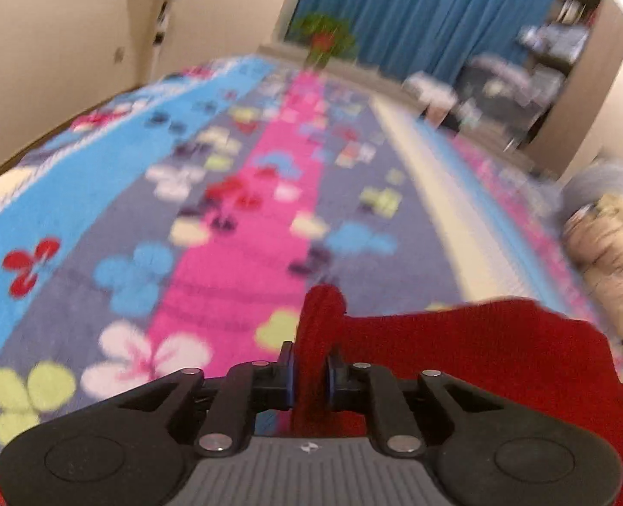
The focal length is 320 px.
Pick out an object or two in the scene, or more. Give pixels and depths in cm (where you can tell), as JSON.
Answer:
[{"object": "blue curtain", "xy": [429, 22], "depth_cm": 182.7}, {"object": "cream patterned quilt", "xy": [622, 263]}, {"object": "floral striped bedspread", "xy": [234, 251], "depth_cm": 28.9}, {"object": "red knit garment", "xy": [485, 353]}]

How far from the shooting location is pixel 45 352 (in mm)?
148

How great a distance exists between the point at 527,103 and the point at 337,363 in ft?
7.844

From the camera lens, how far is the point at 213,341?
21.2 cm

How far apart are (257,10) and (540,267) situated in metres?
1.795

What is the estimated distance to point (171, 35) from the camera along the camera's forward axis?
1386 mm

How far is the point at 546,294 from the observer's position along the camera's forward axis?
487mm

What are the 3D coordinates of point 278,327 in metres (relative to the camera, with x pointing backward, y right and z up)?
(-0.241, -0.026, -0.057)

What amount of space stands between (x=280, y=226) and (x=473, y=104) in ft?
6.644

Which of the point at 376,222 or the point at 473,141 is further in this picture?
the point at 473,141

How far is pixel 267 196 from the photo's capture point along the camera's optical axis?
37.8 cm

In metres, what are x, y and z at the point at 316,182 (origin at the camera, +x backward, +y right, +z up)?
(-0.450, 0.007, 0.100)

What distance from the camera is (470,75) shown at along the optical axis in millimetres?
1835

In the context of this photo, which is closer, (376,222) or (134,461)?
(134,461)

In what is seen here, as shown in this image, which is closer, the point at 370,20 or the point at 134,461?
the point at 134,461

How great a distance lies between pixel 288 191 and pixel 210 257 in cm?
16.5

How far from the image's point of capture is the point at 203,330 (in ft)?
0.705

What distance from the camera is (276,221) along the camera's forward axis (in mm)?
346
